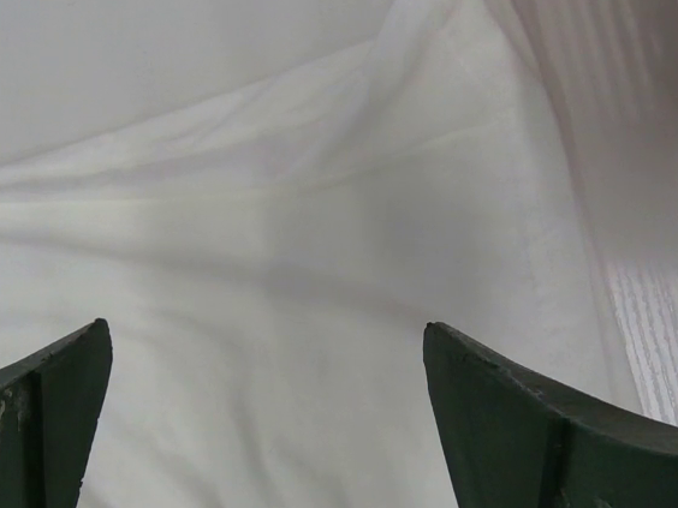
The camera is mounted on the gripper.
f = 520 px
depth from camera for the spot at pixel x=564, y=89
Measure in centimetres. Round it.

21 cm

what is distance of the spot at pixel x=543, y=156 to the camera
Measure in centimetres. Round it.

21 cm

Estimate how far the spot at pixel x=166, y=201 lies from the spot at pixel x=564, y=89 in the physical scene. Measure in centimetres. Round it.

18 cm

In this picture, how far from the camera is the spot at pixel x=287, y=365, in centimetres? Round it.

23 cm

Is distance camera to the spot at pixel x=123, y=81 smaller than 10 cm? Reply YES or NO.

NO

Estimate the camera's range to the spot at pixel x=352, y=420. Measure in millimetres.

225 mm

